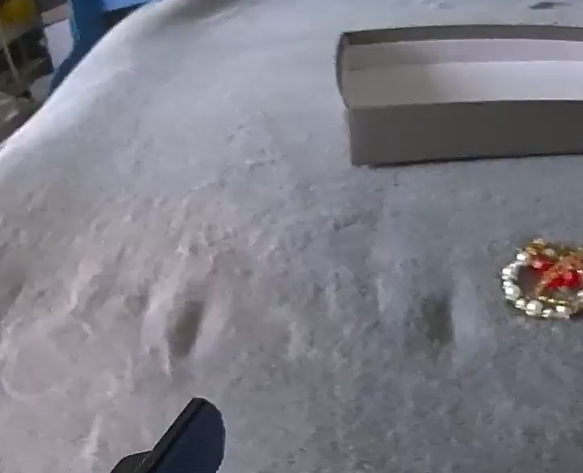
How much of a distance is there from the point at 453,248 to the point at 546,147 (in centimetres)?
10.5

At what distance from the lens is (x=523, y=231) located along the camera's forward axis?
21.5cm

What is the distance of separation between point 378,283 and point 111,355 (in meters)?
0.120

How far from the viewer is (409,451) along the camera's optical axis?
5.53 inches

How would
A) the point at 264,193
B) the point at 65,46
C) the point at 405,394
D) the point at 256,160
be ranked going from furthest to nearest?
the point at 65,46 → the point at 256,160 → the point at 264,193 → the point at 405,394

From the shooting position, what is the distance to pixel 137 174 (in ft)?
1.065

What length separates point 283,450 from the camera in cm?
15.0

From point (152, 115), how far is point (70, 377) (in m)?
0.265

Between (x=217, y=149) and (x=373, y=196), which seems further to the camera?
(x=217, y=149)

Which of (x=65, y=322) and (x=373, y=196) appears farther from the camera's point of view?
(x=373, y=196)

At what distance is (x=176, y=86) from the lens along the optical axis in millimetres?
456

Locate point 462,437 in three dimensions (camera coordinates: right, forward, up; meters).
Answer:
(0.052, 0.140, -0.064)

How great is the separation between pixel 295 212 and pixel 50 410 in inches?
6.07

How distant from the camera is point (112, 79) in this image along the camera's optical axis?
1.665 ft

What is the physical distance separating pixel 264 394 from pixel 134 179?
7.87 inches

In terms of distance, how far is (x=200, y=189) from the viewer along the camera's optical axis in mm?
294

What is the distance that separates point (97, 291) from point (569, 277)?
21.9cm

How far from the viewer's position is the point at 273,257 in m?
0.232

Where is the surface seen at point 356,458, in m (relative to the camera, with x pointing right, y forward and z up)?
(0.018, 0.143, -0.069)

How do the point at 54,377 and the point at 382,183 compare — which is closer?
the point at 54,377

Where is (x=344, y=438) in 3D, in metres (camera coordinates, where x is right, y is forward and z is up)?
(0.015, 0.149, -0.065)

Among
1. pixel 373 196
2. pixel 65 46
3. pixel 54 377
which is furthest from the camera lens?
pixel 65 46

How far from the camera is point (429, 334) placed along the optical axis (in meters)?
0.178
